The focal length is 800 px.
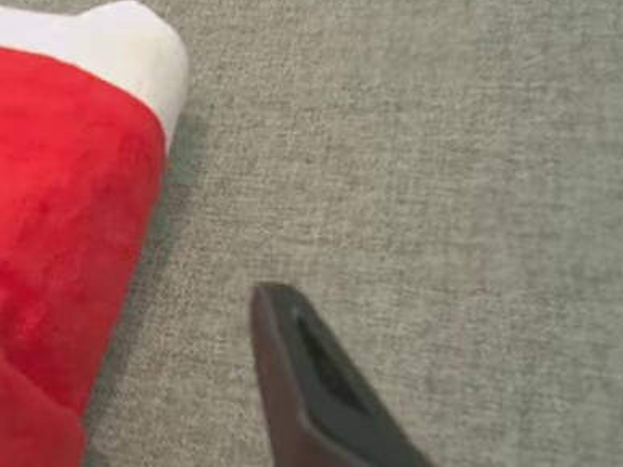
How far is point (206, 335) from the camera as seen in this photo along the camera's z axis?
0.146 m

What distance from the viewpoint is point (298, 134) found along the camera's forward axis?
16.8 cm

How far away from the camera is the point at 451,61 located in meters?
0.175

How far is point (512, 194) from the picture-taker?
157 mm

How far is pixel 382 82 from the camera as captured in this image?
0.569 ft

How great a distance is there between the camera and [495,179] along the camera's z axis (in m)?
0.159

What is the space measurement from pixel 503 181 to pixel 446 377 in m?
0.039

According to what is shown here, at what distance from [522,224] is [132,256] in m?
0.068

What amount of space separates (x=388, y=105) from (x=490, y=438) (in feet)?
0.224

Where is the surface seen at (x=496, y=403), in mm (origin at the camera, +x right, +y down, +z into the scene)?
(28, 27, 137)

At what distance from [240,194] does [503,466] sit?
6.6cm

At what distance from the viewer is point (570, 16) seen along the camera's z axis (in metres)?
0.179

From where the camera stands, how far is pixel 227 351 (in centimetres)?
14.4

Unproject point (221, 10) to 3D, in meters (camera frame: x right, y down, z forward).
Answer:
(-0.021, -0.053, 0.191)

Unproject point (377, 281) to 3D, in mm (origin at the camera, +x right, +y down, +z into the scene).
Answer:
(11, 8, 149)

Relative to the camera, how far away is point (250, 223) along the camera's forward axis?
15.7cm

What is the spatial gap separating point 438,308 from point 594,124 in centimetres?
4.7

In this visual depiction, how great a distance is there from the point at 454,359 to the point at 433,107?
53mm
